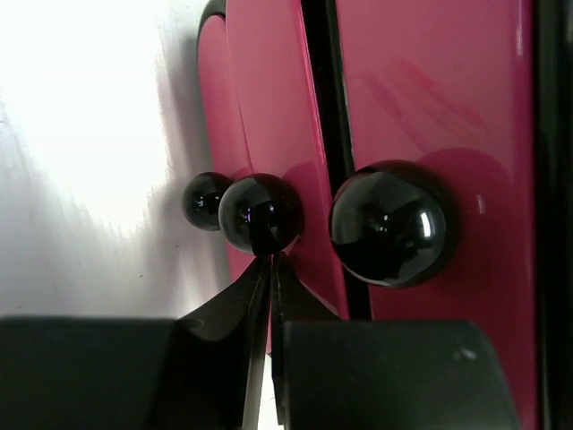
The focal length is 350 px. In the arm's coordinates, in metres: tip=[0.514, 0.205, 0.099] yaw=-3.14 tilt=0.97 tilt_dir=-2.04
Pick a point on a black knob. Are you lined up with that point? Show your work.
Black knob: pixel (395, 219)
Spot straight below the gripper: (271, 259)
Offset right in the image ≈ -0.015 m, after correcting for the viewing angle (in raw pixels, the point is right of the landing spot)
Offset up in the image ≈ 0.021 m
Image right, in the arm's axes = (cos(yaw), sin(yaw)) = (cos(-3.14), sin(-3.14)) = (-1.000, -0.002)
Image up, in the arm's axes = (-sin(yaw), cos(yaw)) = (0.002, -1.000)
Move = offset right × image right + offset up × image up = -0.015 × (-1.000, -0.002) + 0.021 × (0.002, -1.000) = (0.015, -0.021) m
New position = tip + move = (0.514, 0.205) + (0.015, -0.021) = (0.529, 0.184) m
Distance to move = √(0.015² + (-0.021)²) = 0.026 m
Lined up (within 0.02 m)? 0.026 ≥ 0.02, so no
